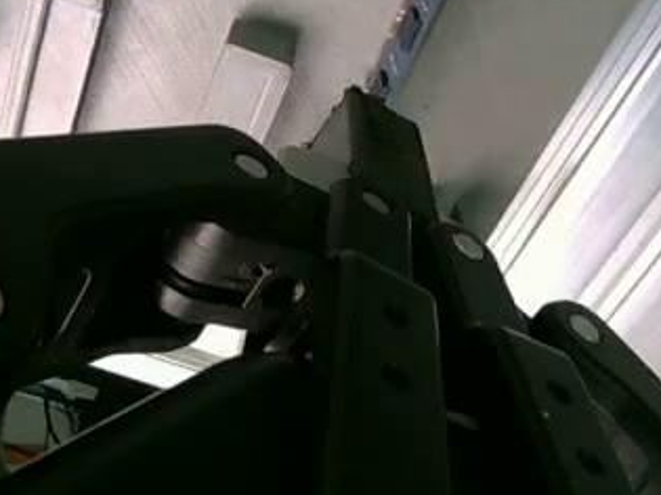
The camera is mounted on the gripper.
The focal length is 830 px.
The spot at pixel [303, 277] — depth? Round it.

5 inches

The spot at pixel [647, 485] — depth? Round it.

4 inches

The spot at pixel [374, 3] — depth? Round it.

8 inches

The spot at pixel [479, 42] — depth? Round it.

8 inches

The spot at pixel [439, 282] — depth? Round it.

5 inches

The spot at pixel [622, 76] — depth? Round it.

9 inches

